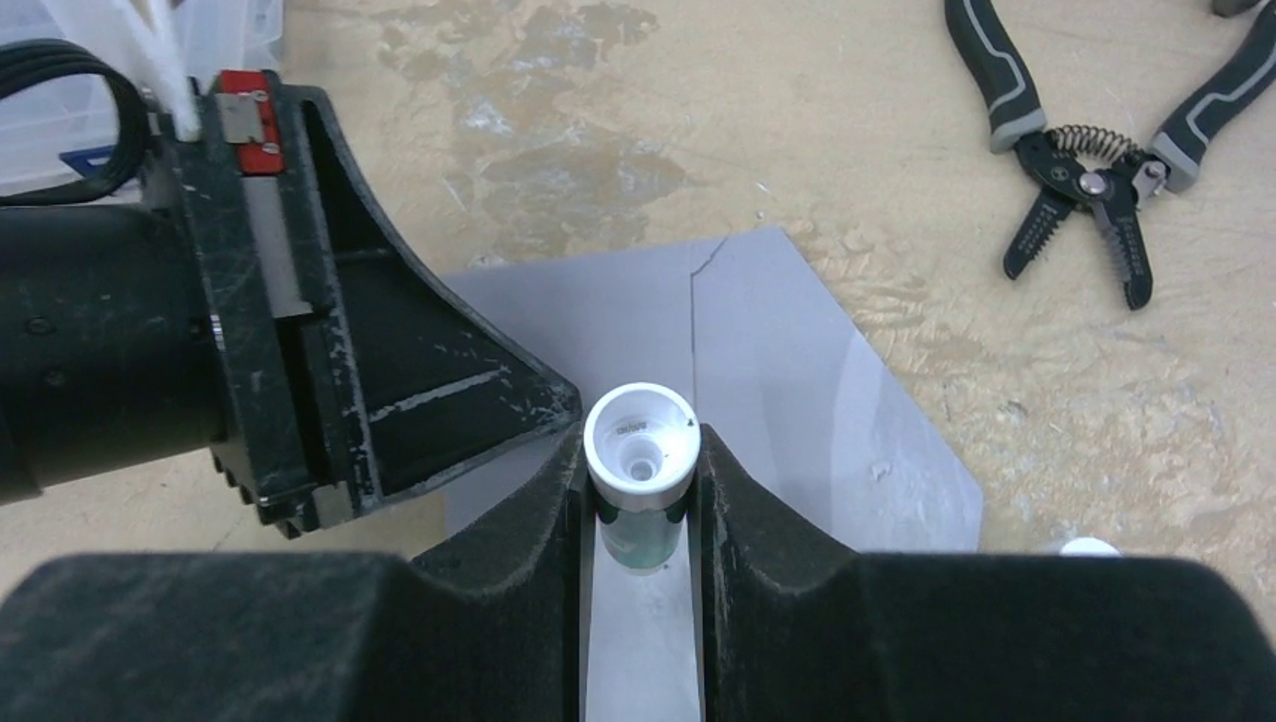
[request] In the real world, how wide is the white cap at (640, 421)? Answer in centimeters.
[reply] 2.0
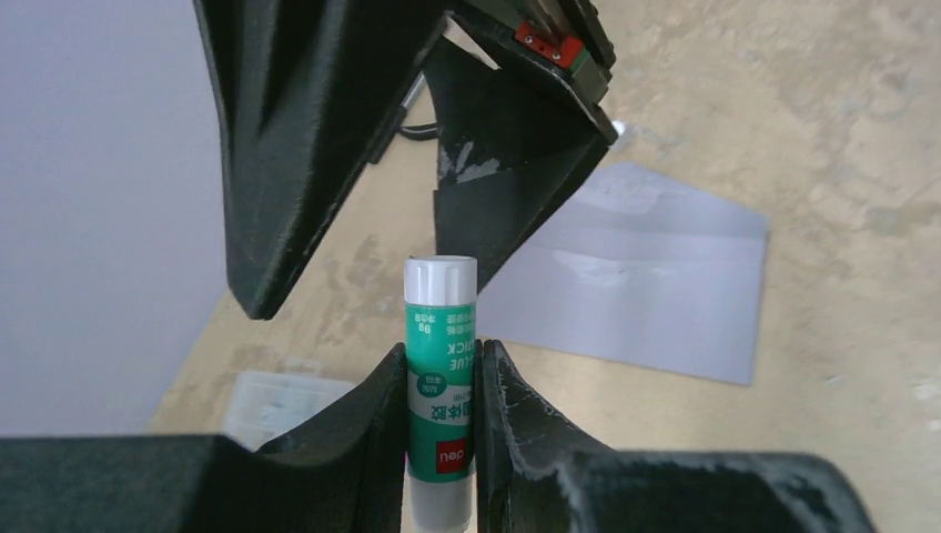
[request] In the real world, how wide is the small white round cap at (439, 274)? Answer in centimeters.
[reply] 1.3
